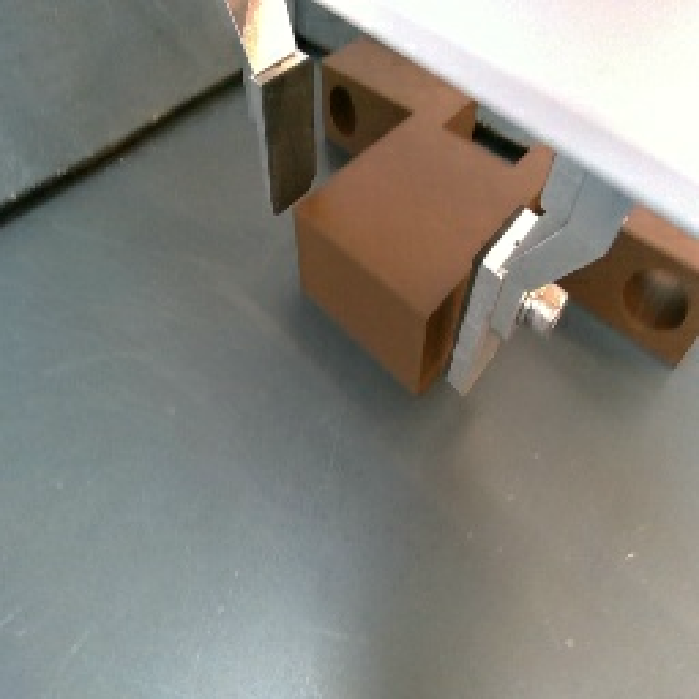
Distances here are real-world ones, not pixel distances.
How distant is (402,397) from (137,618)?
9.2 centimetres

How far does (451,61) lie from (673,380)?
0.421 feet

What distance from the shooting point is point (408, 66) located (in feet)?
0.666

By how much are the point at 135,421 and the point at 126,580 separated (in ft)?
0.134

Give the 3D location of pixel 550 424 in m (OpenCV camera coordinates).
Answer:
(0.068, 0.018, 0.139)

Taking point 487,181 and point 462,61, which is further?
point 487,181

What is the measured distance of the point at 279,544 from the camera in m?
0.122

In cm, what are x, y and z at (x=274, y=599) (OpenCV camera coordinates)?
(-1.8, 5.0, 11.5)

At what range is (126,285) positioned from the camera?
17.8 centimetres

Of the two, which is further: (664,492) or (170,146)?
(170,146)

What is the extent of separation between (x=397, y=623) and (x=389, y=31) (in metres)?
0.104

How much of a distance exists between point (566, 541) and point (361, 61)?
17.9 centimetres

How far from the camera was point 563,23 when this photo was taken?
0.064 metres

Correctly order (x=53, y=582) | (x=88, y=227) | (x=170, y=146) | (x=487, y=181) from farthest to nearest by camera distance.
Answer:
1. (x=170, y=146)
2. (x=88, y=227)
3. (x=487, y=181)
4. (x=53, y=582)

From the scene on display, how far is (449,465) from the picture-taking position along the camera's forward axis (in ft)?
0.437

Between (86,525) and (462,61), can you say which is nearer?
(462,61)

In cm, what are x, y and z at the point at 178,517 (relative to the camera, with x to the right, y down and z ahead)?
(-4.8, 3.7, 12.7)

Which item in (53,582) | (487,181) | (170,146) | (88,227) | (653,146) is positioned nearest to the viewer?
(653,146)

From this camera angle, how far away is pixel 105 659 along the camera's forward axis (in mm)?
108

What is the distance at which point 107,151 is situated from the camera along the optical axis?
0.731ft

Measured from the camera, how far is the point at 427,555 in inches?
4.71

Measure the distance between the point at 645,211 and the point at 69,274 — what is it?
0.224 metres

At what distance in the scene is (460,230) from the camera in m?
0.142
